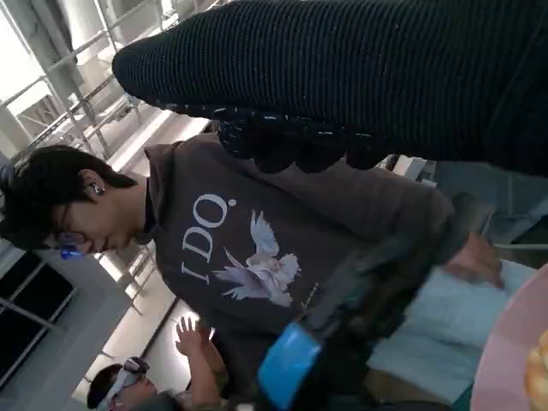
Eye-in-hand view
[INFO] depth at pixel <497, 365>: 0.23 m
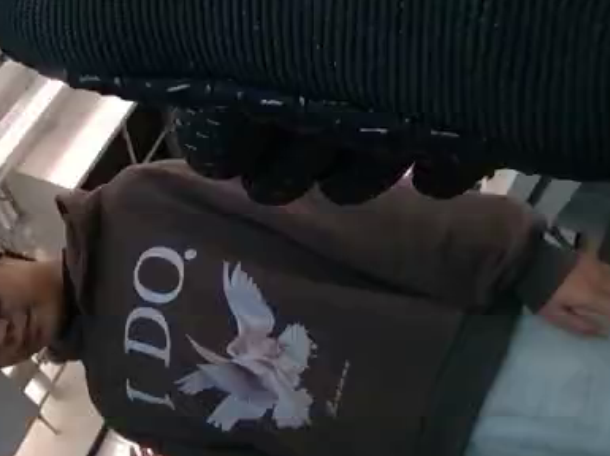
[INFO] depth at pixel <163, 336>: 0.75 m
